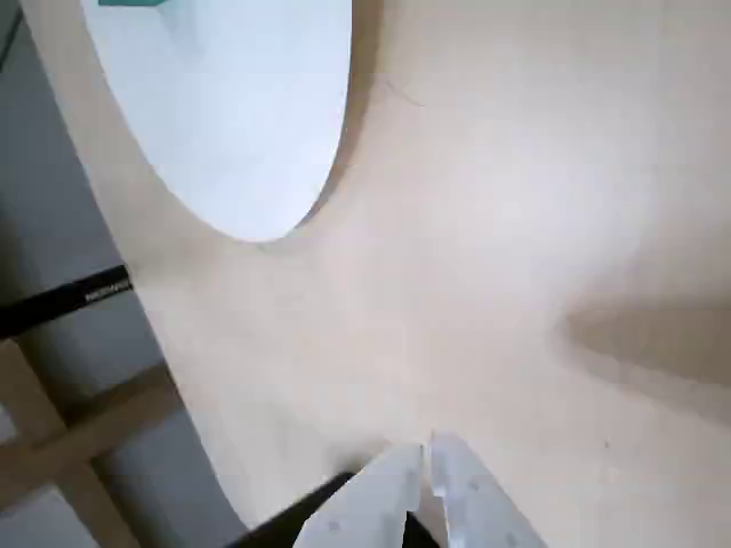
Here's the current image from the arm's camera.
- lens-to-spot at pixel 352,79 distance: 7.9 cm
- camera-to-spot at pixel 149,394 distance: 51.0 cm
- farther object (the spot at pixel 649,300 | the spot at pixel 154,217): The spot at pixel 154,217
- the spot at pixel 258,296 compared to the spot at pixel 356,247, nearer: The spot at pixel 356,247
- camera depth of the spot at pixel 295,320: 13.2 cm
